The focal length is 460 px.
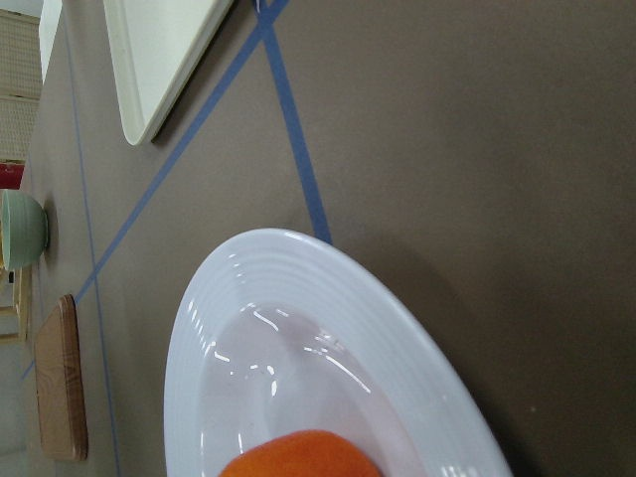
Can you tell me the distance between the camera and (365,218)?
0.612 ft

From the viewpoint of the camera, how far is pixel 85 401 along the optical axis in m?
0.58

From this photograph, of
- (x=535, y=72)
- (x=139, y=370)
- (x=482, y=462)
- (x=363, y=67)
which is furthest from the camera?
(x=139, y=370)

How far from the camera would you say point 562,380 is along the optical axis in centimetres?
12.8

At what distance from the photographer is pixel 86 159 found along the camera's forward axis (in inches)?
21.50

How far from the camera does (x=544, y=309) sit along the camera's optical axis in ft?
0.43

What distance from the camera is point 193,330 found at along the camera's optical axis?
0.763 ft

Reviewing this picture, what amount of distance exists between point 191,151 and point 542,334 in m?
0.25

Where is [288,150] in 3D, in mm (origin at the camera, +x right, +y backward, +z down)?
(-15, -227, -43)

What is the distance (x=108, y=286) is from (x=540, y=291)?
1.512 feet

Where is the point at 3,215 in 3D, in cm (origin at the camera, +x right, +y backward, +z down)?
(-54.8, -79.5, -3.8)

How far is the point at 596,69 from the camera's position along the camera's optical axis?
11.9cm

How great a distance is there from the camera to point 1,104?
184.0 centimetres

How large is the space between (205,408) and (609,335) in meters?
0.19

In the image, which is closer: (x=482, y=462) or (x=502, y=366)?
(x=482, y=462)

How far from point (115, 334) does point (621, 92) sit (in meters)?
0.48

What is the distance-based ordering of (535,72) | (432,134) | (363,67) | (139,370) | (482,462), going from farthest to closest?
(139,370)
(363,67)
(432,134)
(535,72)
(482,462)

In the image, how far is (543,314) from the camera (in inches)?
5.18

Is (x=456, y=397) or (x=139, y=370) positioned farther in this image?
(x=139, y=370)

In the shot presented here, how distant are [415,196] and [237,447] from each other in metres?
0.15

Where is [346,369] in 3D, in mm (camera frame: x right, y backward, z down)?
(11, -179, 52)

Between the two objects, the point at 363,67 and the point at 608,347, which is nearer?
the point at 608,347
